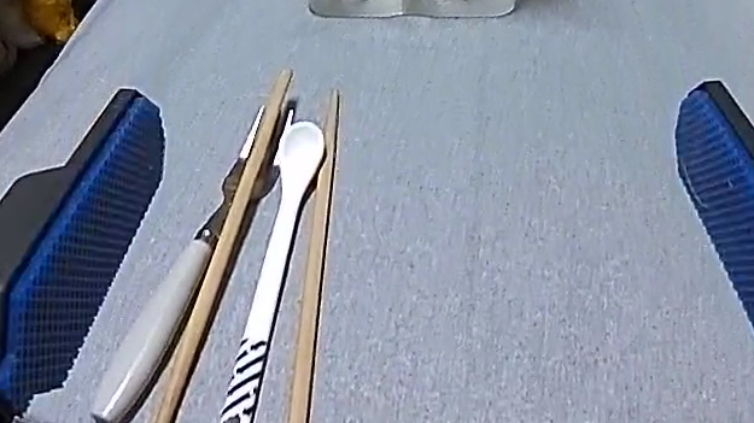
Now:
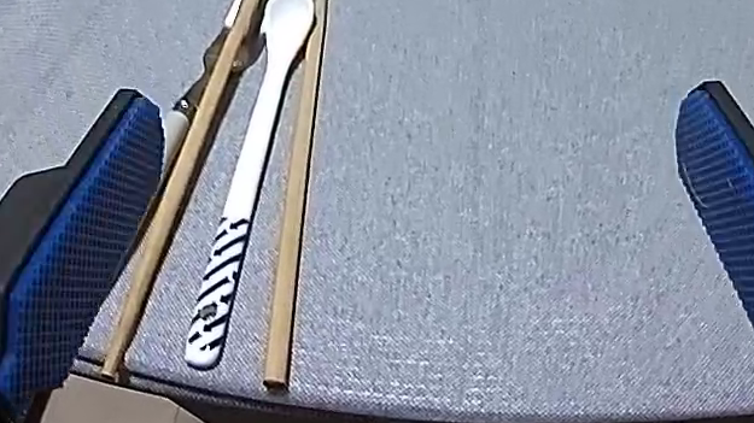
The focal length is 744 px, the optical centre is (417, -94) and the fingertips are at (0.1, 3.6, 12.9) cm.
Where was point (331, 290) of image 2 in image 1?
[340, 404]
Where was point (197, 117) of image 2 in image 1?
[219, 245]
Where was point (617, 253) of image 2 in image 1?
[594, 373]
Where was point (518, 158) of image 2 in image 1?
[509, 286]
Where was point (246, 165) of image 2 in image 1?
[264, 291]
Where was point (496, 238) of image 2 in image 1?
[487, 359]
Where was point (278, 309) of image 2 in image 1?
[293, 420]
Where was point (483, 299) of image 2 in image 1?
[474, 413]
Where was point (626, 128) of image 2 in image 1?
[609, 257]
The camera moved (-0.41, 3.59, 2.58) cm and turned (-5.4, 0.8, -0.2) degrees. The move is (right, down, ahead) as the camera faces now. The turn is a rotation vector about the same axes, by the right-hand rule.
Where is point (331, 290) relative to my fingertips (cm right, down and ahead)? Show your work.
Same point in image 1: (340, 404)
Lens distortion: too large to triangulate
Estimated depth: about 21.1 cm
Right of the camera: about -2.7 cm
Down from the camera: about 12.1 cm
Offset = (right, down, depth) - fingertips = (-2.7, 12.1, 21.1) - (0.1, 3.6, 12.9) = (-2.8, 8.5, 8.2) cm
Between the fingers? no
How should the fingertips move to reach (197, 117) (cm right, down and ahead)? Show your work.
Same point in image 1: (219, 245)
Lens distortion: too large to triangulate
Estimated depth: about 27.0 cm
Right of the camera: about -8.5 cm
Down from the camera: about 8.2 cm
Offset = (right, down, depth) - fingertips = (-8.5, 8.2, 27.0) - (0.1, 3.6, 12.9) = (-8.6, 4.6, 14.1) cm
Between the fingers? no
